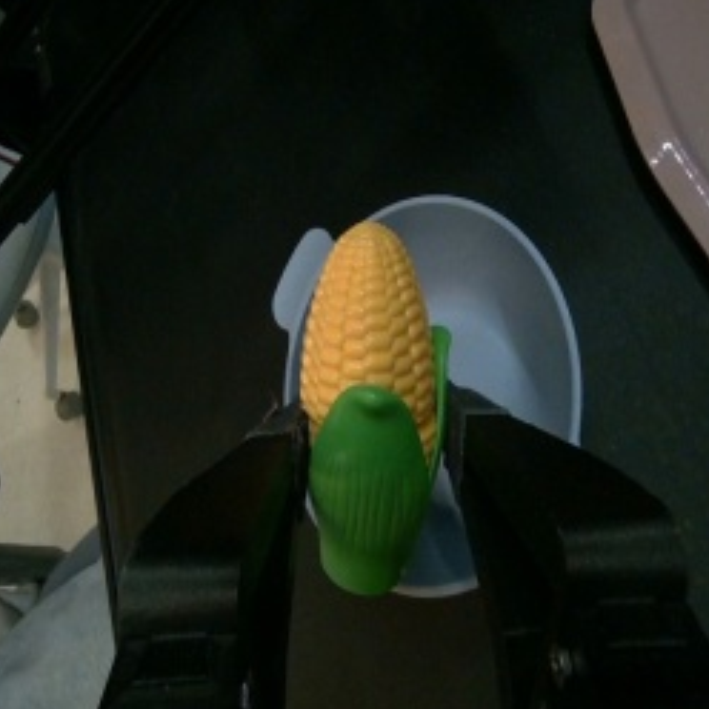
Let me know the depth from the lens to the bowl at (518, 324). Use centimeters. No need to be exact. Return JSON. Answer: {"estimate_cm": 19}
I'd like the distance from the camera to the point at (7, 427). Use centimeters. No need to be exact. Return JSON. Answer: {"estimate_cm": 141}
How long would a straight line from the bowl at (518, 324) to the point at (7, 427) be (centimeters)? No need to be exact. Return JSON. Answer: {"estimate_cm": 170}
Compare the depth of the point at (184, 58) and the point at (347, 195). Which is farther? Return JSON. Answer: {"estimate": "point at (184, 58)"}
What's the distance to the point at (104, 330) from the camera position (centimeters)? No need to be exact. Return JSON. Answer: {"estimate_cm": 34}
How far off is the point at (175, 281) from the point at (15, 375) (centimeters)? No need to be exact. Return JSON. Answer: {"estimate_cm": 150}
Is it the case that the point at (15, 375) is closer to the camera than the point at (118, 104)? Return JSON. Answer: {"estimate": false}
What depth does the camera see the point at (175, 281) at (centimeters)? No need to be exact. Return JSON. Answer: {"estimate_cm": 31}
